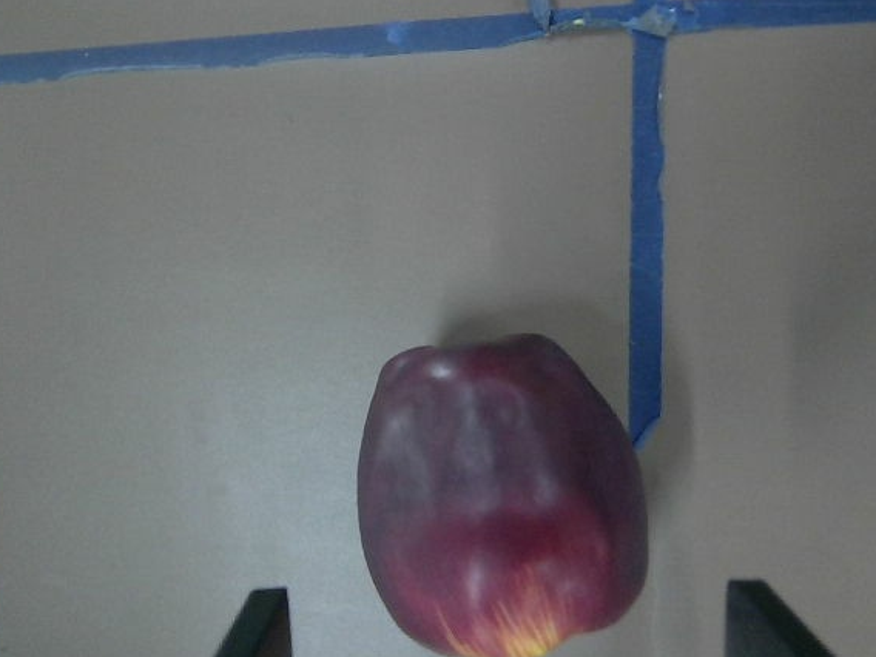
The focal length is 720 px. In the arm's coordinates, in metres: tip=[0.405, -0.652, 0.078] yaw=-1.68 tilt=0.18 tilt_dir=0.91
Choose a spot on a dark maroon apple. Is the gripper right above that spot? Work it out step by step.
Dark maroon apple: pixel (503, 505)
Going straight down, the gripper lands at: (507, 581)
Gap right in the image ≈ -0.001 m
Gap up in the image ≈ 0.017 m
Image right, in the arm's axes = (cos(yaw), sin(yaw)) = (cos(-1.68), sin(-1.68)) = (-0.109, -0.994)
Image up, in the arm's axes = (-sin(yaw), cos(yaw)) = (0.994, -0.109)
Move = gap right × image right + gap up × image up = -0.001 × (-0.109, -0.994) + 0.017 × (0.994, -0.109) = (0.017, -0.001) m
Target = tip + move = (0.405, -0.652) + (0.017, -0.001) = (0.422, -0.653) m
Distance to move = √(0.017² + (-0.001)²) = 0.017 m
Lined up (within 0.02 m)? 0.017 < 0.02, so yes
